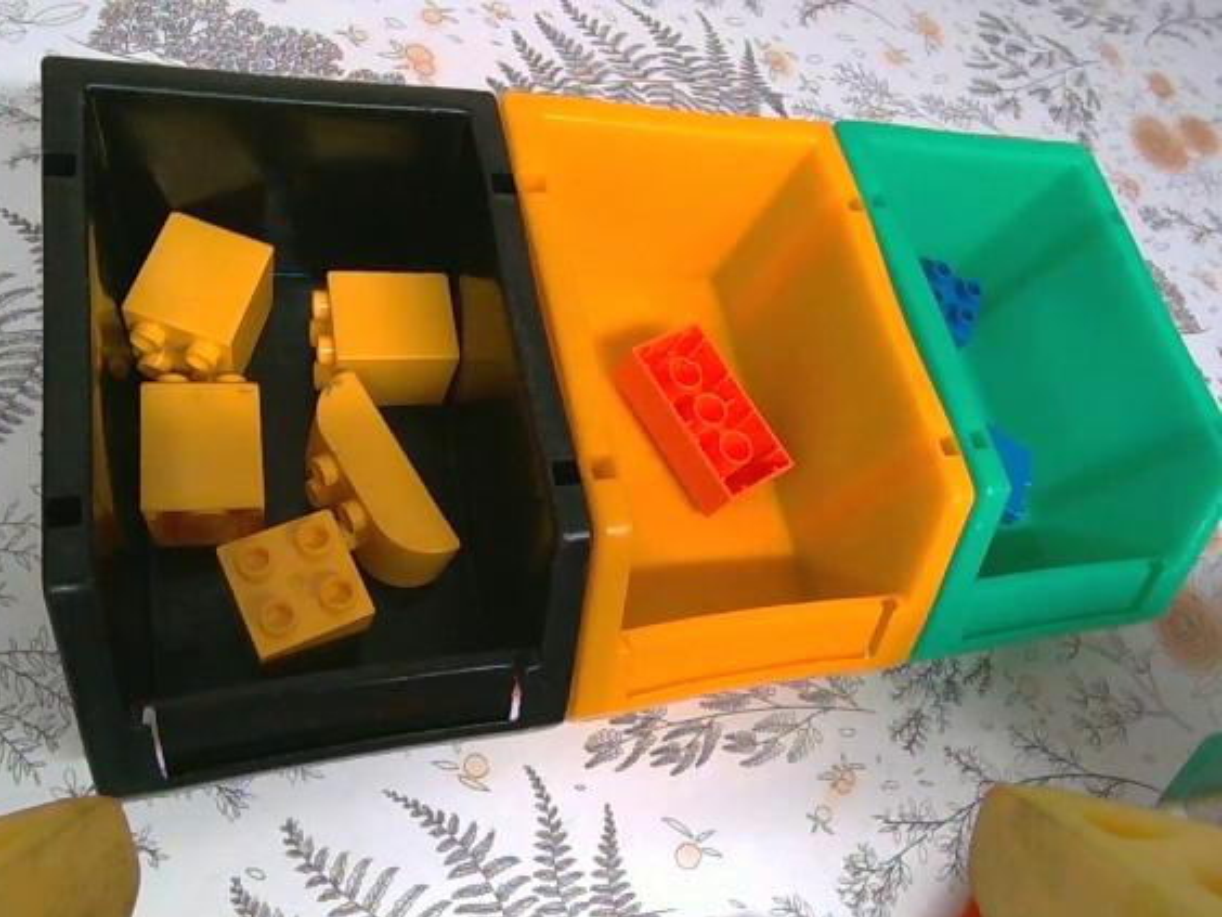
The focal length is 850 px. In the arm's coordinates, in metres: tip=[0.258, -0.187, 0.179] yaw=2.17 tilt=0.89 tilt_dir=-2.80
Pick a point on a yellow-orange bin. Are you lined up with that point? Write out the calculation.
Yellow-orange bin: pixel (789, 629)
Where the gripper would land, going straight down: (372, 861)
Offset right in the image ~ 0.115 m
Offset up in the image ~ 0.064 m
Image right, in the arm's axes = (cos(yaw), sin(yaw)) = (cos(2.17), sin(2.17)) = (-0.564, 0.826)
Image up, in the arm's axes = (-sin(yaw), cos(yaw)) = (-0.826, -0.564)
Move = offset right * image right + offset up * image up = 0.115 * (-0.564, 0.826) + 0.064 * (-0.826, -0.564) = (-0.118, 0.059) m
Goal = tip + move = (0.258, -0.187) + (-0.118, 0.059) = (0.140, -0.128) m
Distance to move = sqrt((-0.118)**2 + 0.059**2) = 0.132 m
Lined up (within 0.02 m)? 0.132 >= 0.02, so no
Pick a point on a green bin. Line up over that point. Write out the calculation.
Green bin: pixel (1071, 597)
Where the gripper would land, going straight down: (372, 861)
Offset right in the image ~ 0.232 m
Offset up in the image ~ 0.084 m
Image right, in the arm's axes = (cos(yaw), sin(yaw)) = (cos(2.17), sin(2.17)) = (-0.564, 0.826)
Image up, in the arm's axes = (-sin(yaw), cos(yaw)) = (-0.826, -0.564)
Move = offset right * image right + offset up * image up = 0.232 * (-0.564, 0.826) + 0.084 * (-0.826, -0.564) = (-0.200, 0.144) m
Goal = tip + move = (0.258, -0.187) + (-0.200, 0.144) = (0.058, -0.043) m
Distance to move = sqrt((-0.200)**2 + 0.144**2) = 0.246 m
Lined up to begin with (within 0.02 m)? 0.246 >= 0.02, so no
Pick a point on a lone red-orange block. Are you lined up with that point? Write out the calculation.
Lone red-orange block: pixel (700, 417)
Where the gripper would land, going straight down: (372, 861)
Offset right in the image ~ 0.106 m
Offset up in the image ~ 0.150 m
Image right, in the arm's axes = (cos(yaw), sin(yaw)) = (cos(2.17), sin(2.17)) = (-0.564, 0.826)
Image up, in the arm's axes = (-sin(yaw), cos(yaw)) = (-0.826, -0.564)
Move = offset right * image right + offset up * image up = 0.106 * (-0.564, 0.826) + 0.150 * (-0.826, -0.564) = (-0.184, 0.003) m
Goal = tip + move = (0.258, -0.187) + (-0.184, 0.003) = (0.074, -0.184) m
Distance to move = sqrt((-0.184)**2 + 0.003**2) = 0.184 m
Lined up (within 0.02 m)? 0.184 >= 0.02, so no
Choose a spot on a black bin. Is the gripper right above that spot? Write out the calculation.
Black bin: pixel (98, 651)
Where the gripper would land, going straight down: (372, 861)
Offset right in the image ~ -0.068 m
Offset up in the image ~ 0.040 m
Image right, in the arm's axes = (cos(yaw), sin(yaw)) = (cos(2.17), sin(2.17)) = (-0.564, 0.826)
Image up, in the arm's axes = (-sin(yaw), cos(yaw)) = (-0.826, -0.564)
Move = offset right * image right + offset up * image up = -0.068 * (-0.564, 0.826) + 0.040 * (-0.826, -0.564) = (0.005, -0.079) m
Goal = tip + move = (0.258, -0.187) + (0.005, -0.079) = (0.263, -0.266) m
Distance to move = sqrt(0.005**2 + (-0.079)**2) = 0.079 m
Lined up (within 0.02 m)? 0.079 >= 0.02, so no
